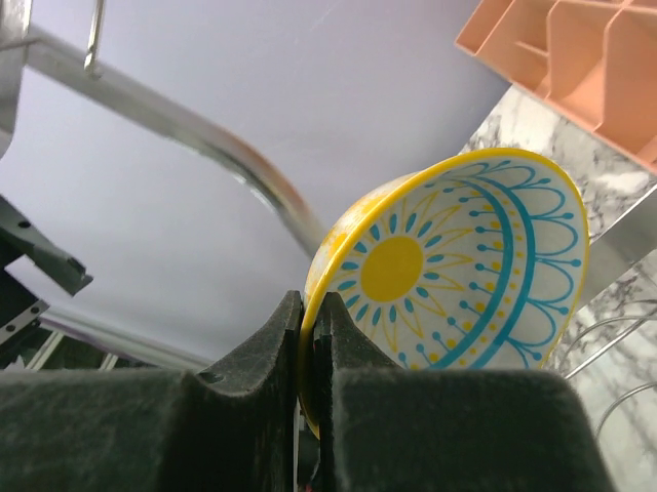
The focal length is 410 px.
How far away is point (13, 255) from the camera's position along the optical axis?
0.321 m

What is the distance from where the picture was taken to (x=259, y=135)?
568mm

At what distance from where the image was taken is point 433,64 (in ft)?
1.677

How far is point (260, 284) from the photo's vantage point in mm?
728

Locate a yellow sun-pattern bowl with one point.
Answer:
(452, 261)

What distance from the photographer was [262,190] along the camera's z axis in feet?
0.631

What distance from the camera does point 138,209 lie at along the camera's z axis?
638 mm

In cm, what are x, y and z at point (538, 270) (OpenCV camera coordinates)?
(9.0, 1.0, 17.3)

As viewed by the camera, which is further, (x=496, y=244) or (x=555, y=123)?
(x=555, y=123)

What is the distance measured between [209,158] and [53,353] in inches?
91.50

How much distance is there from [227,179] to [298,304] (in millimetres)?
518

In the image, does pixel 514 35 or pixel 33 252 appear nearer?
pixel 33 252

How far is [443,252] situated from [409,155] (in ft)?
1.409

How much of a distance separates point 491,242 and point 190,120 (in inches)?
5.67

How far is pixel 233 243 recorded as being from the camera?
677 millimetres

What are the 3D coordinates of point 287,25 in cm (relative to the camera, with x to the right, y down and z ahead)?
(-5.2, -27.1, 48.7)

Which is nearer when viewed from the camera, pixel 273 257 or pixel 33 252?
pixel 33 252

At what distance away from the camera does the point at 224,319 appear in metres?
0.778
